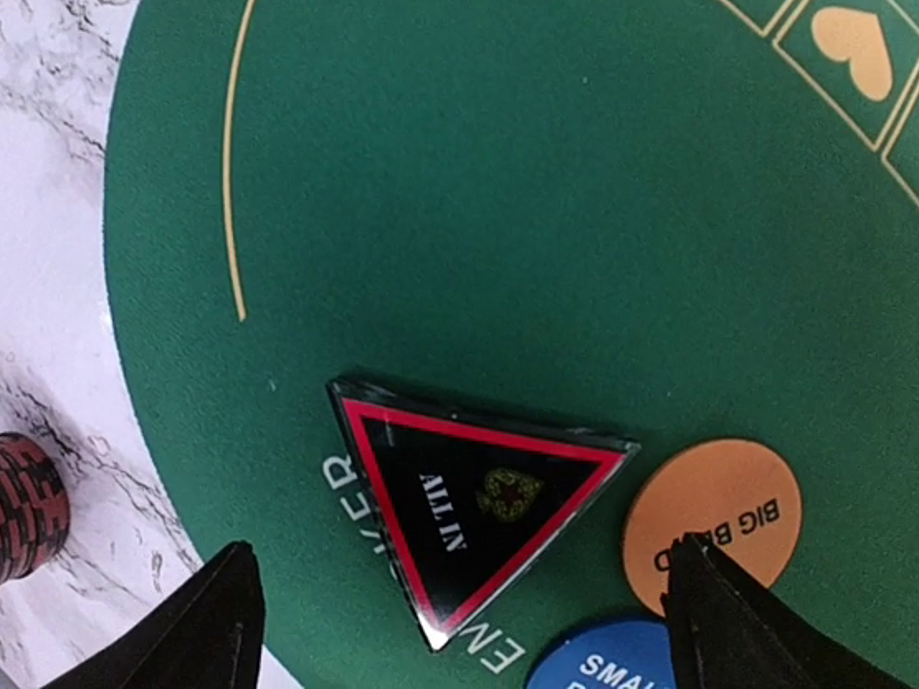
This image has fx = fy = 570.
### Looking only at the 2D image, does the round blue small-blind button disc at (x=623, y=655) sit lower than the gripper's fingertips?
yes

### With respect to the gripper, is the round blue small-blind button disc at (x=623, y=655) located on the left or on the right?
right

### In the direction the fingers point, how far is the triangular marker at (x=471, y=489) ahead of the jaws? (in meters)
0.024 meters

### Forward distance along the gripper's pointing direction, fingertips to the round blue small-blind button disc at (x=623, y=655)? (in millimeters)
5 millimeters

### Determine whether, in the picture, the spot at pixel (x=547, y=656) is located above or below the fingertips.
below

